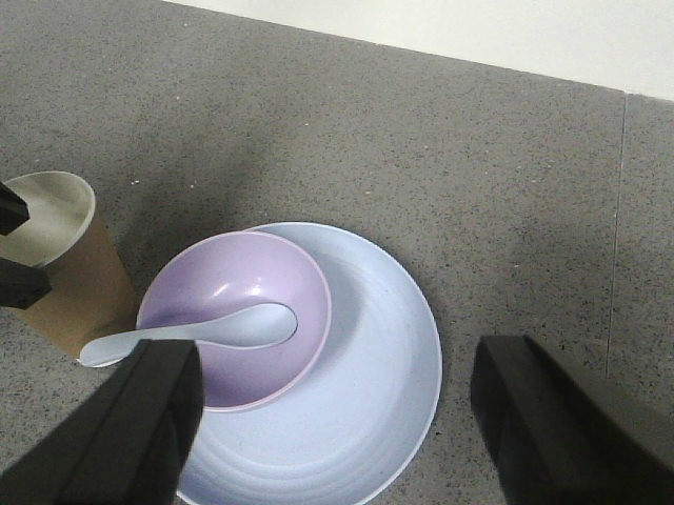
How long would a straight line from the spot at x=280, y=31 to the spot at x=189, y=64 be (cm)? Close to 11.7 centimeters.
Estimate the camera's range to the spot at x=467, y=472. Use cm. About 35.2 centimeters from the camera.
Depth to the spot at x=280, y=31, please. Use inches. 24.7 inches from the camera.
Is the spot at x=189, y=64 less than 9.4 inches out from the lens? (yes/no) No
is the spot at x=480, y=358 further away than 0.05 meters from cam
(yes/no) Yes
